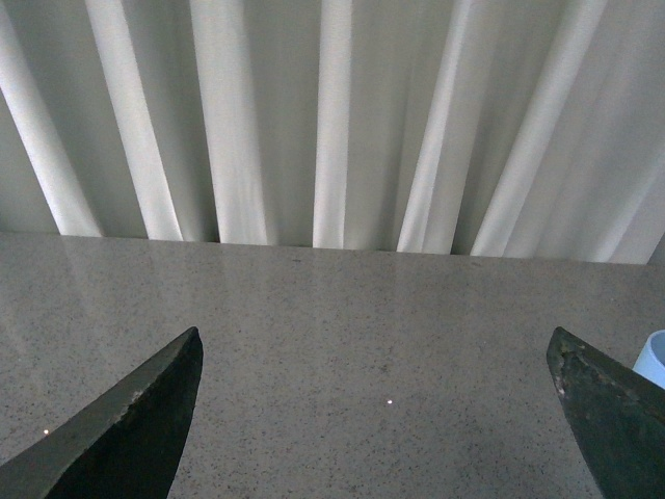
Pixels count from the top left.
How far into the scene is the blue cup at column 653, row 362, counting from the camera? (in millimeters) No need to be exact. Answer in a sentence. The blue cup at column 653, row 362 sits 334 mm from the camera.
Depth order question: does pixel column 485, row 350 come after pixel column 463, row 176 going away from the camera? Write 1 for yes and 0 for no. 0
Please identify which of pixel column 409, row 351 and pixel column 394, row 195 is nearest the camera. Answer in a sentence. The nearer to the camera, of pixel column 409, row 351 and pixel column 394, row 195, is pixel column 409, row 351.
